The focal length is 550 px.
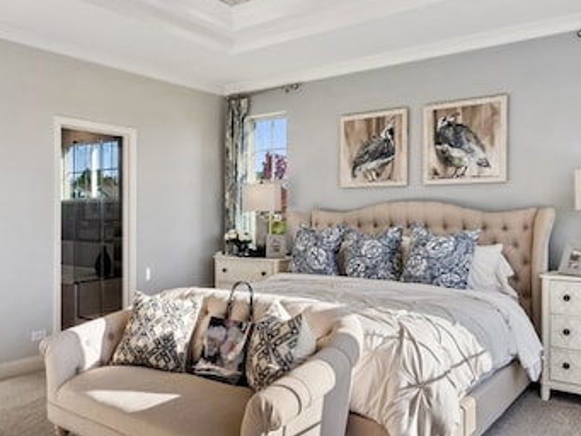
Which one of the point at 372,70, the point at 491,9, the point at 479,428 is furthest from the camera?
the point at 372,70

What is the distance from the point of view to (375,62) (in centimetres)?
492

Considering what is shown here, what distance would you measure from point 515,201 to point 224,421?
120 inches

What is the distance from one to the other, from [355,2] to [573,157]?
76.2 inches

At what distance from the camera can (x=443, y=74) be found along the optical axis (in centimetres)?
463

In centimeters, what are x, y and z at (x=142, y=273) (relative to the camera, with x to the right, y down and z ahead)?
(-141, 53, 521)

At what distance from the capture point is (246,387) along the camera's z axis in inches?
102

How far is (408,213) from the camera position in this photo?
469cm

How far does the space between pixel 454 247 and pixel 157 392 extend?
2326mm

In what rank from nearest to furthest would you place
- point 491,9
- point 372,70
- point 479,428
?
point 479,428, point 491,9, point 372,70

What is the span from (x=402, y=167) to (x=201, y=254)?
230cm

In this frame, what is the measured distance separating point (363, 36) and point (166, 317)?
2.72 metres

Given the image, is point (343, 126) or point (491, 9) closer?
point (491, 9)

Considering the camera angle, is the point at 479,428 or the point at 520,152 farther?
the point at 520,152

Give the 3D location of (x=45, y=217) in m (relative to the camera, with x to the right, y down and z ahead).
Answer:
(-1.97, -0.01, 4.41)

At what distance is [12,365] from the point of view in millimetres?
4208

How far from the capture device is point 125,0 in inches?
152

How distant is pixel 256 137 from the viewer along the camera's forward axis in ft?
19.7

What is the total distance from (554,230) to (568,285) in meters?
0.63

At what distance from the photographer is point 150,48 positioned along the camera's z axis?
15.1 ft

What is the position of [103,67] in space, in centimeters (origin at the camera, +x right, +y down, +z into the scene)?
(-164, -131, 481)

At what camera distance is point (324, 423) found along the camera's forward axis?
224 cm

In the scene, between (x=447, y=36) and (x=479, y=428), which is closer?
(x=479, y=428)
